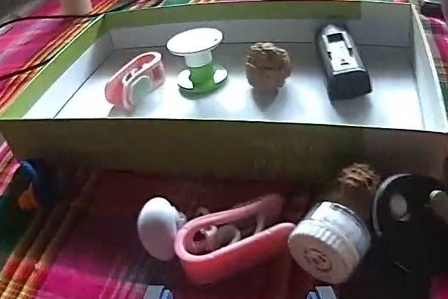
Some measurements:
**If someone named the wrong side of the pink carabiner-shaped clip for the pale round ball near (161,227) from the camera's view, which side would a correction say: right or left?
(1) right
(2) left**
(2) left

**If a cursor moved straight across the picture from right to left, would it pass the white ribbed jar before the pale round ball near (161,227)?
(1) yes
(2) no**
(1) yes

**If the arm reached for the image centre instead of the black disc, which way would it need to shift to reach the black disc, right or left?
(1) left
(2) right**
(2) right

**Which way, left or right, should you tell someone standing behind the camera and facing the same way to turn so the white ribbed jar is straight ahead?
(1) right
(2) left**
(1) right

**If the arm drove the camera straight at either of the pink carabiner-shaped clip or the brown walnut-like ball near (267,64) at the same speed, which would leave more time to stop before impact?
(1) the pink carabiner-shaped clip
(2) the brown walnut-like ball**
(2) the brown walnut-like ball

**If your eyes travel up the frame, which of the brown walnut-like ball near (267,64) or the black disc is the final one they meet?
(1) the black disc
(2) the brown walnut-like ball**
(2) the brown walnut-like ball

